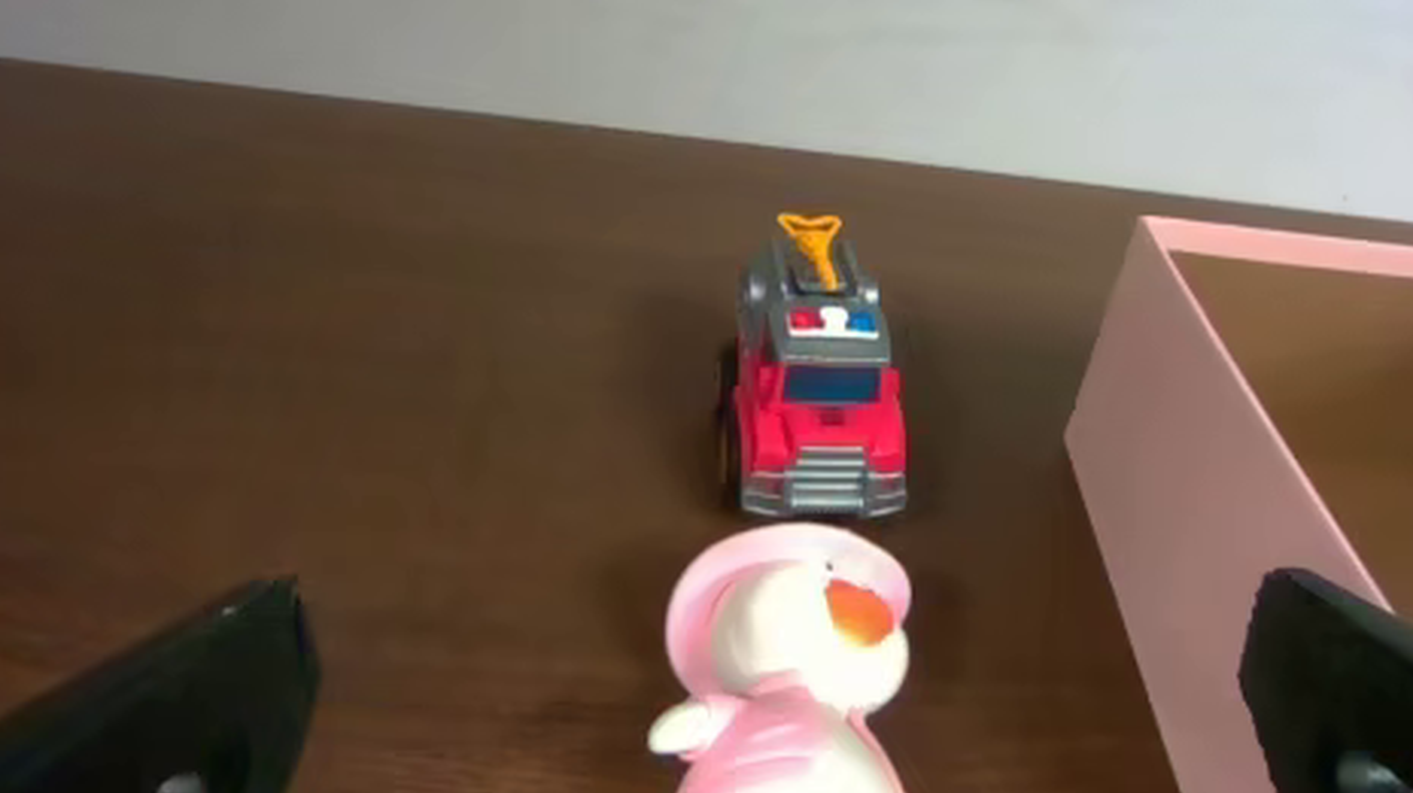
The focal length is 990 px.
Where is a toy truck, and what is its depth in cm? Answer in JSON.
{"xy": [806, 378], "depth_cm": 31.3}
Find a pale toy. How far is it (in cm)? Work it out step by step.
Location: (794, 593)
Edges: (676, 672), (904, 672)
Span in the image = 904 - 676 = 228 px
Real span ≈ 5.9 cm
Depth = focal length * real span / span in the image = 990 * 5.9 / 228 = 25.6 cm
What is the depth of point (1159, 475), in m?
0.31
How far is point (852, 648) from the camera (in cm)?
24.6
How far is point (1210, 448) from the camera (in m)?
0.28
